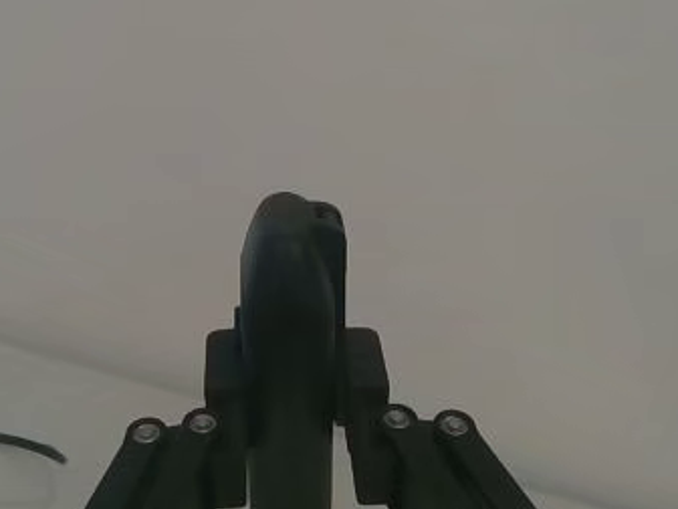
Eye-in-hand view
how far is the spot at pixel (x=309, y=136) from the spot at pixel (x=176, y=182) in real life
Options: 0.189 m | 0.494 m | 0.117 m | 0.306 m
0.117 m
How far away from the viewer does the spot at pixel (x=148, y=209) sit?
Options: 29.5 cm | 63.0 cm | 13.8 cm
63.0 cm
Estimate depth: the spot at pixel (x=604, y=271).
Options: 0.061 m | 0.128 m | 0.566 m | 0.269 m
0.566 m
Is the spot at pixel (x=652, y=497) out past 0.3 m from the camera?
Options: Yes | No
Yes
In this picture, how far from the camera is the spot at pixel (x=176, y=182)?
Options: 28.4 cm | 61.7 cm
61.7 cm
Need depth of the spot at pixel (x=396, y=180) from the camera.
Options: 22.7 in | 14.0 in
22.7 in
